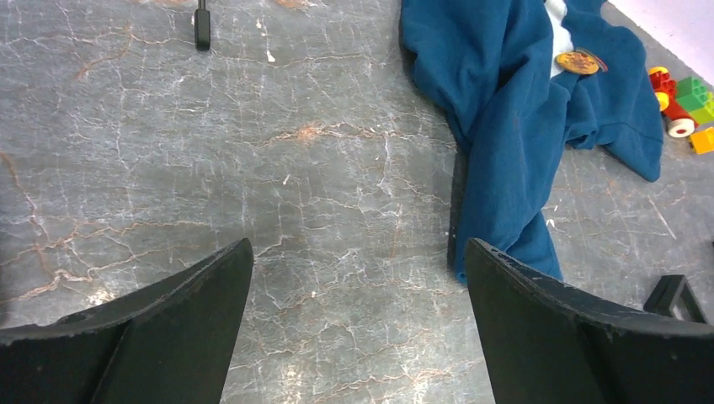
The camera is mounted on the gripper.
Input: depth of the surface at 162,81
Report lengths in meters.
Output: Roughly 0.206 m from the viewpoint.
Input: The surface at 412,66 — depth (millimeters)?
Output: The camera is 302 mm from the surface at 412,66.
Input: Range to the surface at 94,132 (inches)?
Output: It's 7.3 in away.
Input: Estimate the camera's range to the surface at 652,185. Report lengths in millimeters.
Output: The surface at 652,185 sits about 455 mm away.
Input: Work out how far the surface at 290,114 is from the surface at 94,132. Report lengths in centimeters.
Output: ~10.8 cm
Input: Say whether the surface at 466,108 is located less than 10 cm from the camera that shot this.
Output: no
